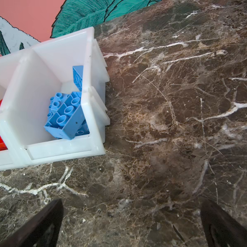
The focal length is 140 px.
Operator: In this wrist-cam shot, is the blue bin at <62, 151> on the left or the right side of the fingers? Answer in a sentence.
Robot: The lateral correction needed for the blue bin at <62, 151> is to the left.
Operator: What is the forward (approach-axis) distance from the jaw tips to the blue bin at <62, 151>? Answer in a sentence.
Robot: Only counting the approach direction, the blue bin at <62, 151> is forward of the fingertip plane by 9.1 centimetres.
